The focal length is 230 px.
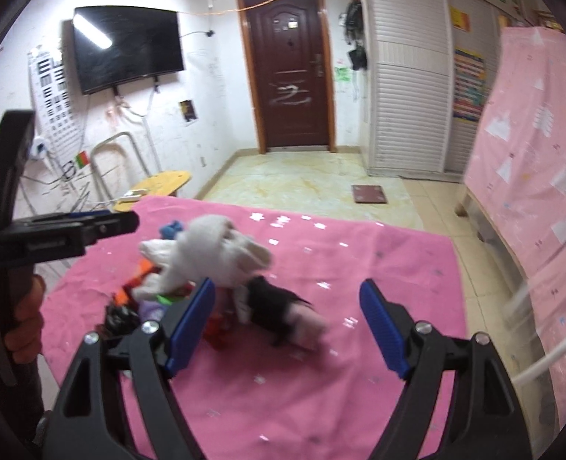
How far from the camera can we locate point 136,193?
0.94 metres

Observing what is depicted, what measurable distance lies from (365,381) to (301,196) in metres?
1.69

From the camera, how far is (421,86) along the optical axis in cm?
129.9

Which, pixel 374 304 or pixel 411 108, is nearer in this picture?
pixel 374 304

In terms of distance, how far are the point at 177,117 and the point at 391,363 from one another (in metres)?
1.88

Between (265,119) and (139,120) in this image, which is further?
(265,119)

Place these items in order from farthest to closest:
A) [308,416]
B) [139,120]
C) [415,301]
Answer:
[139,120]
[415,301]
[308,416]

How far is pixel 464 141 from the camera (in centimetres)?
149.0

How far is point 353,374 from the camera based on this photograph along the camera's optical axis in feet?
0.49

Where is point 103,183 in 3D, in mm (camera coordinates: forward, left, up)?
(874, 920, 231)

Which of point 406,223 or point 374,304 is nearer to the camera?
point 374,304

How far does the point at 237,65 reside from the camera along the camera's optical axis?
76.98 inches

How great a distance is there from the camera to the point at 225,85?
211.8 cm

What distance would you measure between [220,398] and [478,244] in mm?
1691

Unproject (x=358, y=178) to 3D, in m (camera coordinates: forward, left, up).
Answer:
(1.916, -0.679, 0.458)

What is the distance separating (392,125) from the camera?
1.59 metres

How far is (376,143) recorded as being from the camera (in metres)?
1.73

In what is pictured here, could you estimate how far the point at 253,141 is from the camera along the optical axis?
100.56 inches

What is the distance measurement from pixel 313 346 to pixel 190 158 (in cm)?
188.9

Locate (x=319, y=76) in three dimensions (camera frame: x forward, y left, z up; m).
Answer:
(1.978, -0.385, 1.617)

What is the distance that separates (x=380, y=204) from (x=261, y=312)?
1.63 meters

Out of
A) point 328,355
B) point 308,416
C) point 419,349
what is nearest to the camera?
point 419,349

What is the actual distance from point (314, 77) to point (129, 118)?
1.86 metres
